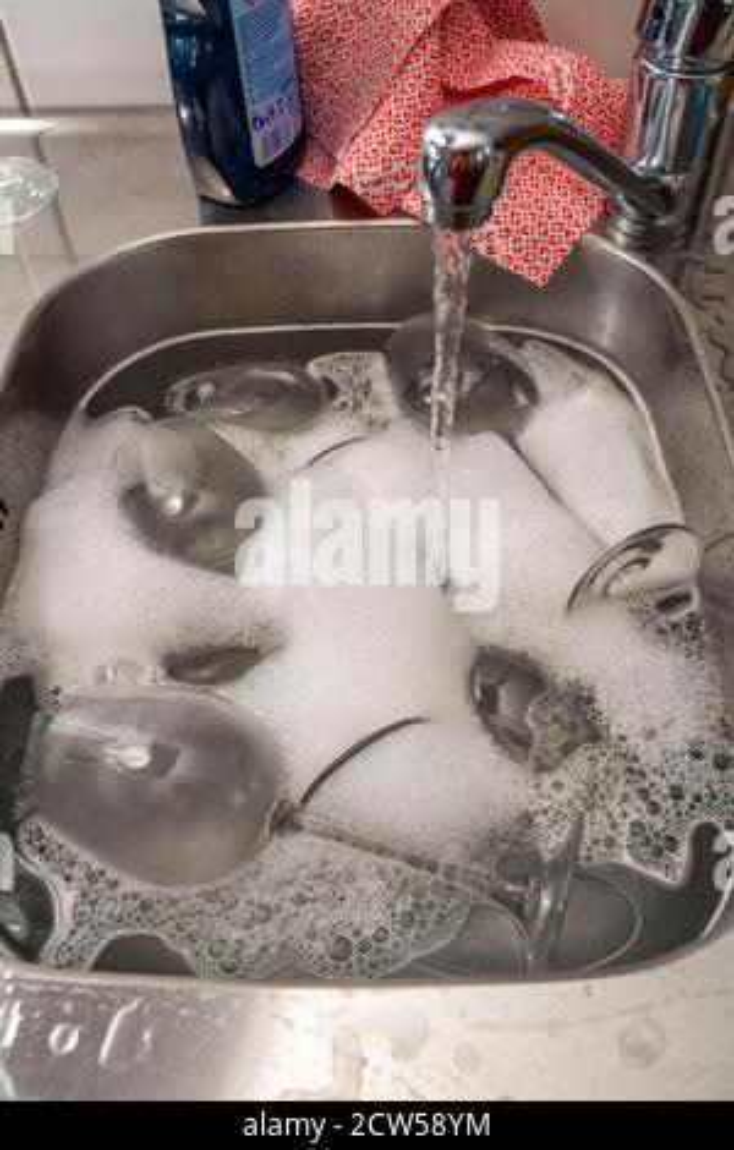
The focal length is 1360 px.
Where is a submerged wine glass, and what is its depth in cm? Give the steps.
Location: (238, 801)
Endpoints: (37, 747), (615, 943)
Apparent size = sqrt((615 - 37)**2 + (943 - 747)**2) = 610 px
Actual size ~ 22.8 cm
Distance from the camera = focal length * actual size / apparent size = 1360 * 22.8 / 610 = 50.8 cm
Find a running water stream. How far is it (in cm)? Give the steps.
Location: (448, 343)
Endpoints: (439, 495), (453, 233)
Apparent size = sqrt((453 - 439)**2 + (495 - 233)**2) = 262 px
Actual size ~ 10.6 cm
Distance from the camera = focal length * actual size / apparent size = 1360 * 10.6 / 262 = 55.0 cm
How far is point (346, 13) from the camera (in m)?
0.644
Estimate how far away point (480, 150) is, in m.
0.479
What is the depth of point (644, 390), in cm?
66.9
